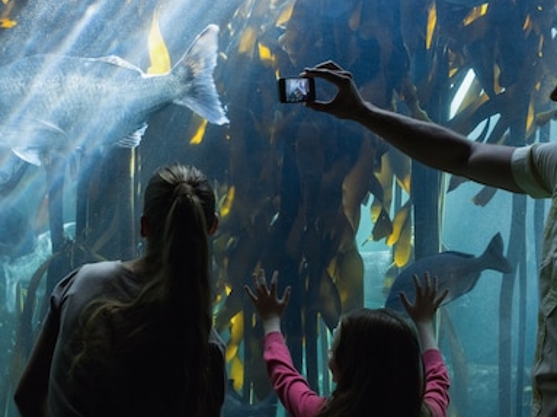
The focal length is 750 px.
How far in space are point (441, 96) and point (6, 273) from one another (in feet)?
11.6

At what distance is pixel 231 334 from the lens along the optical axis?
13.5 feet

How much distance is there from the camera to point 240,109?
164 inches

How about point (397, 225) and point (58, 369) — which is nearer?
point (58, 369)

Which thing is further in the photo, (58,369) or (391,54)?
(391,54)

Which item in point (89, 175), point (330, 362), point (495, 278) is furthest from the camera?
point (495, 278)

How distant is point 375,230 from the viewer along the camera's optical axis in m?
4.36

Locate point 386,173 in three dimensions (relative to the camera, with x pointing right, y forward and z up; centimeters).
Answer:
(64, 446, 21)

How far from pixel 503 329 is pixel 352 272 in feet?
4.26

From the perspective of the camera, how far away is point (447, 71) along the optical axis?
4479 mm

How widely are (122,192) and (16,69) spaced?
93 centimetres

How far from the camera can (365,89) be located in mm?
4219

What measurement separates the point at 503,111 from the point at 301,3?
1.36 meters

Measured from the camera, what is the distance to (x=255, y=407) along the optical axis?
3822mm

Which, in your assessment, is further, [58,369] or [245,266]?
[245,266]

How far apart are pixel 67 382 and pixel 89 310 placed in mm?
176

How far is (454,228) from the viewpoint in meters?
10.2

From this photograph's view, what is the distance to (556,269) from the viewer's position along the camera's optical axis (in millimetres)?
1761

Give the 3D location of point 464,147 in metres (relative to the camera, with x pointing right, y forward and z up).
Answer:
(0.54, 2.17, 0.18)

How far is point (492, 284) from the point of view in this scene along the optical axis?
512 inches

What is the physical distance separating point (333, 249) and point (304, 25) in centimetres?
125

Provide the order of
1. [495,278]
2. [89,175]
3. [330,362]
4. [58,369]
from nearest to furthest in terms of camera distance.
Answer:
[58,369] < [330,362] < [89,175] < [495,278]

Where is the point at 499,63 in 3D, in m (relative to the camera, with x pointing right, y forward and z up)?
(1.32, 4.50, 0.87)
